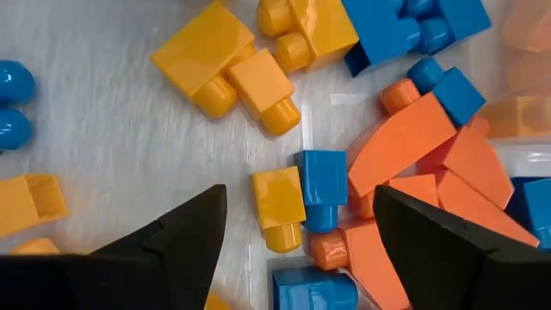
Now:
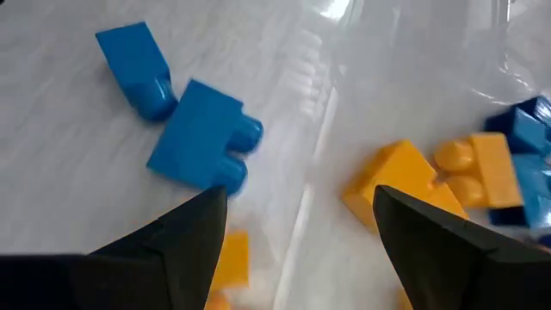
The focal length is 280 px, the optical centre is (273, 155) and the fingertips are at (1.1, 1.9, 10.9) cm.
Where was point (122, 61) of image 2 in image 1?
out of view
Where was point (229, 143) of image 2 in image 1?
out of view
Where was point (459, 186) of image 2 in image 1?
[280, 48]
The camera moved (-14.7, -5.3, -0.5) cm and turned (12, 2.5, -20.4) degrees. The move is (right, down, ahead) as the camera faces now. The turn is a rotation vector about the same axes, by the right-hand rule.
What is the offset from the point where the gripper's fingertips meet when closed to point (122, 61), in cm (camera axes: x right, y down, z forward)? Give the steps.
Same point in image 1: out of view, so can't triangulate
Depth ≈ 16.8 cm
Right of the camera = (x - centre x) * depth / focal length = (122 - 273) * 16.8 / 280 = -9.1 cm
Down from the camera = (y - centre y) * depth / focal length = (61 - 155) * 16.8 / 280 = -5.6 cm
From the fingertips = (right, down, depth) - fingertips = (-9.1, -5.6, 16.8) - (1.1, 1.9, 10.9) = (-10.2, -7.5, 5.9) cm
Between the fingers? no
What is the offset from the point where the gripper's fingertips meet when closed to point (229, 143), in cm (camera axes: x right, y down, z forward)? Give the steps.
Same point in image 1: out of view, so can't triangulate
Depth ≈ 18.4 cm
Right of the camera = (x - centre x) * depth / focal length = (229 - 273) * 18.4 / 280 = -2.9 cm
Down from the camera = (y - centre y) * depth / focal length = (143 - 155) * 18.4 / 280 = -0.8 cm
From the fingertips = (right, down, depth) - fingertips = (-2.9, -0.8, 18.4) - (1.1, 1.9, 10.9) = (-4.0, -2.7, 7.5) cm
Between the fingers? no
